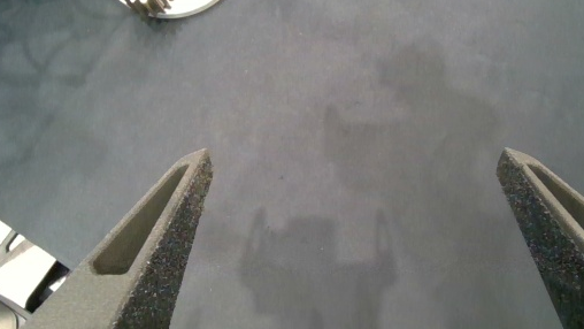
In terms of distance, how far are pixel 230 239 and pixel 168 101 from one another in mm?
135

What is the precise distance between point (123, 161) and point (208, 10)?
0.512 feet

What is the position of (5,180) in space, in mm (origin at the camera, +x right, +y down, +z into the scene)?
(-249, 14, 343)

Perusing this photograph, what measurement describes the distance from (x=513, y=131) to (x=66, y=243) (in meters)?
0.407

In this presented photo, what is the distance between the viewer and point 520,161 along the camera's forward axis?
110 mm

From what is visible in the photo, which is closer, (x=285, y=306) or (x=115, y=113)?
(x=285, y=306)

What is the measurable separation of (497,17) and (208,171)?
333 mm

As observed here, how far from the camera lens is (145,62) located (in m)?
0.349

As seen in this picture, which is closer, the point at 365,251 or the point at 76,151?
the point at 365,251

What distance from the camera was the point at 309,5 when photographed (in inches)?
13.70

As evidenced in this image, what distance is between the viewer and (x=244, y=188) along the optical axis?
1.085ft

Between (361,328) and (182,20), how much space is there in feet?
1.043

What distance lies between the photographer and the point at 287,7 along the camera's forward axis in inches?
13.74

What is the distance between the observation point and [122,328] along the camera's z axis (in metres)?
0.071

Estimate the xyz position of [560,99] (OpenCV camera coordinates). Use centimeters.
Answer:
(24.6, -6.0, 32.5)

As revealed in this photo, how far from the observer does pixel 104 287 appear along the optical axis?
77 millimetres

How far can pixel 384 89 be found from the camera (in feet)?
1.098

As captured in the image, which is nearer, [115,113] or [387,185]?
[387,185]

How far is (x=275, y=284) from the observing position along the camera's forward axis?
1.047 feet

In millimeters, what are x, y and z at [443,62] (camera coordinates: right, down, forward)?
(139, -93, 335)

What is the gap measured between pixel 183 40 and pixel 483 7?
279 mm
